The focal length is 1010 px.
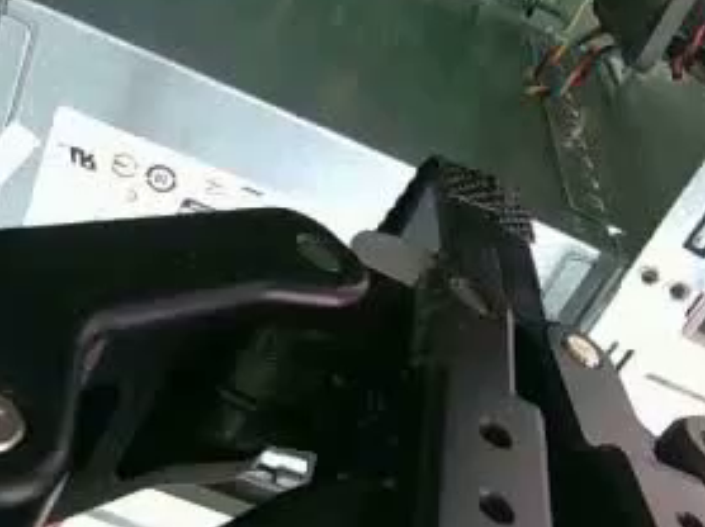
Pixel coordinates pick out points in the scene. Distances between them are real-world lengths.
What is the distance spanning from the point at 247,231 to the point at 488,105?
16.6cm

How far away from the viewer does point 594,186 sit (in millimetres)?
246

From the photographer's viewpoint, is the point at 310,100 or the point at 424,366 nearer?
the point at 424,366

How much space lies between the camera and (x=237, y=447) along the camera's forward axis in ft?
0.350

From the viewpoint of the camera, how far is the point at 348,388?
0.113 meters

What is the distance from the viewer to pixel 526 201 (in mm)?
226

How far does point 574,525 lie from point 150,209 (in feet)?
0.477

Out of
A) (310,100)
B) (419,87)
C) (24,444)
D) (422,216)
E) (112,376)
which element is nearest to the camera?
(24,444)

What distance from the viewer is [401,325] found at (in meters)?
0.117

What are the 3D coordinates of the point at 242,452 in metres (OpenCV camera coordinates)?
(-0.012, 0.020, 0.107)

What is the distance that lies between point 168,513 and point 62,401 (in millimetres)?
442

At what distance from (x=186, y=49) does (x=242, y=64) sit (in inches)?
0.50

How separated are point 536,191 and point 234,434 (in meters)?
0.142

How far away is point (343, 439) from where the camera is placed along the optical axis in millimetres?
112

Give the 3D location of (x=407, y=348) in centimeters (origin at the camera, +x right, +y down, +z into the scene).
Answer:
(0.6, 0.9, 11.0)

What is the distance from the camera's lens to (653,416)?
44.1 cm

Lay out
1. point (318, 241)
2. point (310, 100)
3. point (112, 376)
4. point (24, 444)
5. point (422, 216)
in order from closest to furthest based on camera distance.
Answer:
point (24, 444)
point (112, 376)
point (318, 241)
point (422, 216)
point (310, 100)

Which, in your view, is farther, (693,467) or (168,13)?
(168,13)

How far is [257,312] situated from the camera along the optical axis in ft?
0.337

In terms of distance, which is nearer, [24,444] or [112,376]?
[24,444]

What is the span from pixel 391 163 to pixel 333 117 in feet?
0.054

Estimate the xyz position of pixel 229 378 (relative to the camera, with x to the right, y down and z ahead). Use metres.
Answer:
(-0.013, 0.012, 0.107)

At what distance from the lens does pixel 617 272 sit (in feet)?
0.718
